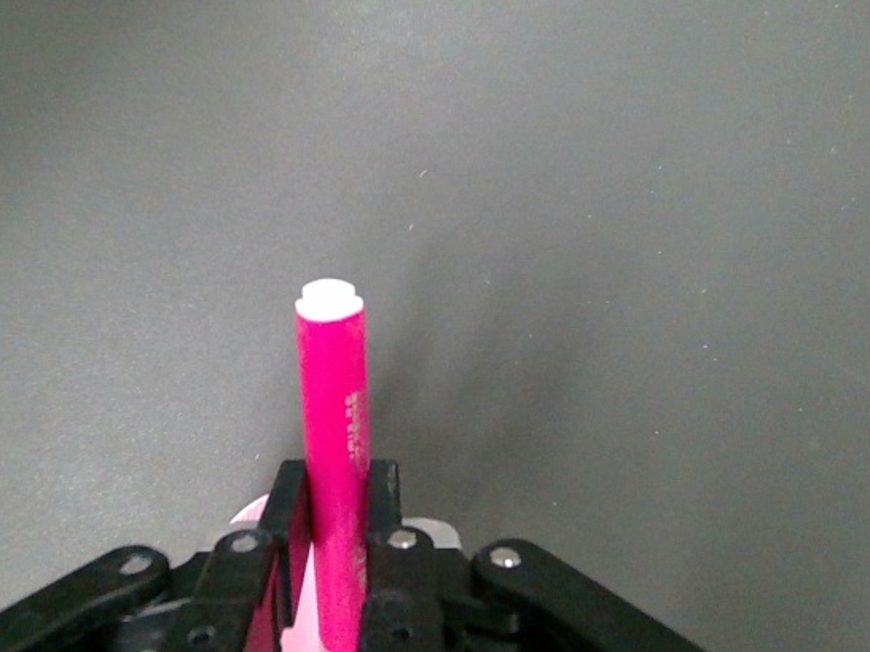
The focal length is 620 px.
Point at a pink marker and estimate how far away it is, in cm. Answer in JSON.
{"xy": [330, 308], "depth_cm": 13.4}
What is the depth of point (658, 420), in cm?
28.9
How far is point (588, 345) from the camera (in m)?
0.29
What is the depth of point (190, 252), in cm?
27.1
